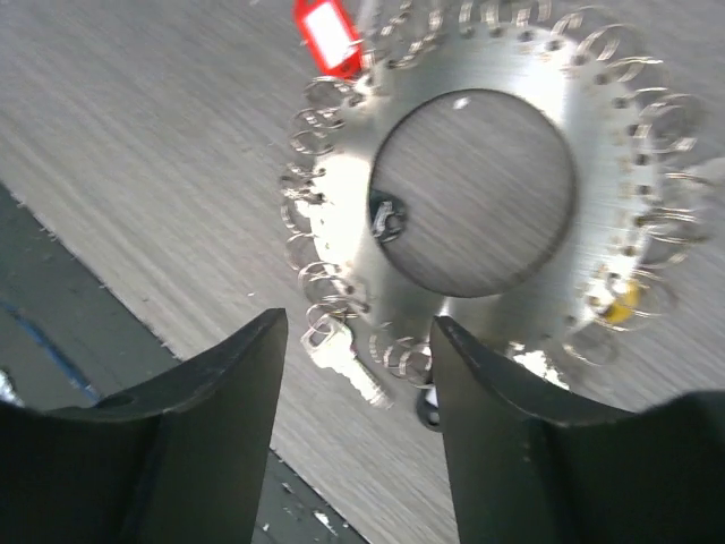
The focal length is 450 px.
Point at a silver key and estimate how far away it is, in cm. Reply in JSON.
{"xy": [333, 354], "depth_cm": 21.2}
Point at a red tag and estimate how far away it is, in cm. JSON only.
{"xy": [323, 22], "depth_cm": 19.9}
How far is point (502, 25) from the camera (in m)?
0.180
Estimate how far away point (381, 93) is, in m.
0.197
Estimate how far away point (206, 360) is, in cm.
10.0
